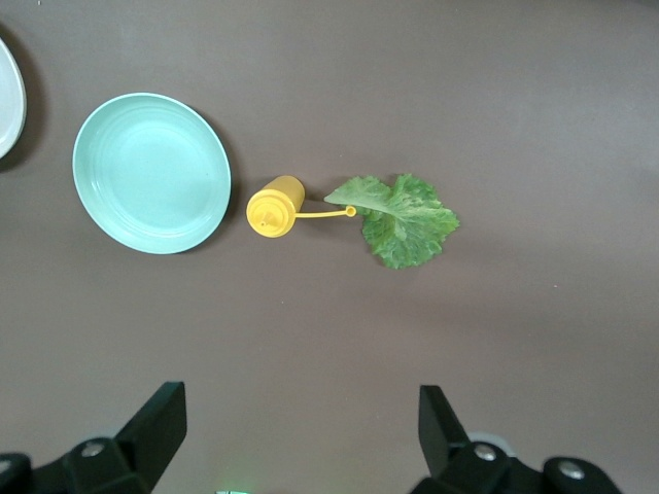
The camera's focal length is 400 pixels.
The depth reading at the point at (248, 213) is 38.5 centimeters.
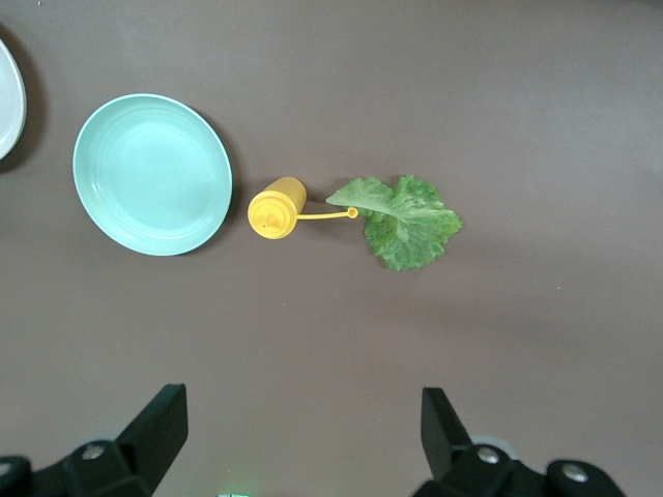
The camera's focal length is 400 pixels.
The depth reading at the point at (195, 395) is 61.1 centimeters.
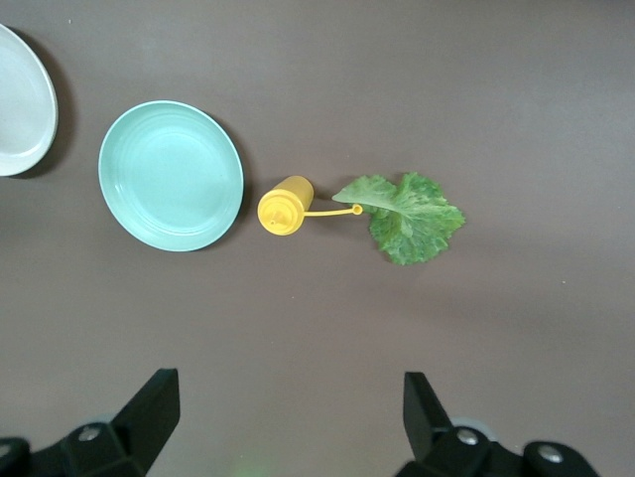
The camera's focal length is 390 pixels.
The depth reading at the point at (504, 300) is 54.1 centimeters.
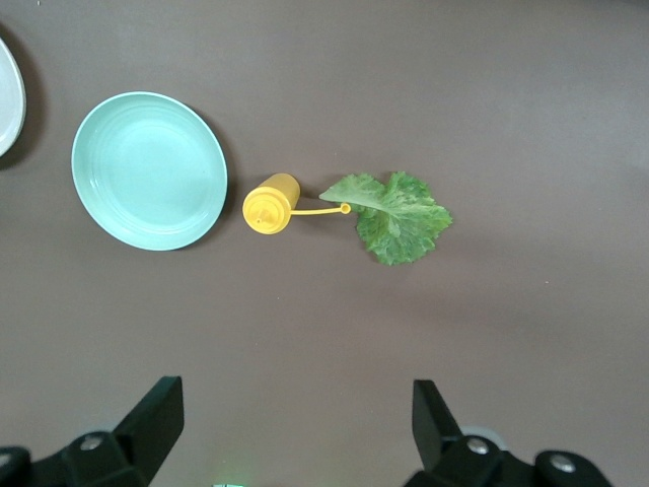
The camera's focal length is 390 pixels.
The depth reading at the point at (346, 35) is 46.7 centimeters.
